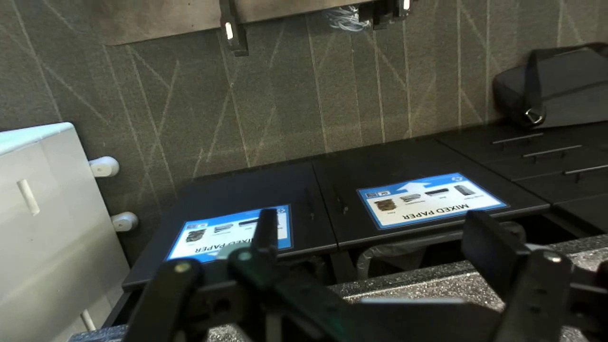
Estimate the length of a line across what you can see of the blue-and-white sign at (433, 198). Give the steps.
True size ≈ 26.6 cm
Opposite edges: (368, 209), (483, 190)
Size in pixels = √((483 - 368)² + (209 - 190)²) = 117 px
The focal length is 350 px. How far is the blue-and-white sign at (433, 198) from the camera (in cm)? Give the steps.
Depth = focal length × true size / size in pixels = 350 × 26.6 / 117 = 79.6 cm
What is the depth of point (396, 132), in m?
1.313
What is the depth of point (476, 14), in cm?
117.4
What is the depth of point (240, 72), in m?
1.195
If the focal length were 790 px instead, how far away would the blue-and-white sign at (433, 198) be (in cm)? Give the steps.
Depth = focal length × true size / size in pixels = 790 × 26.6 / 117 = 179.6 cm
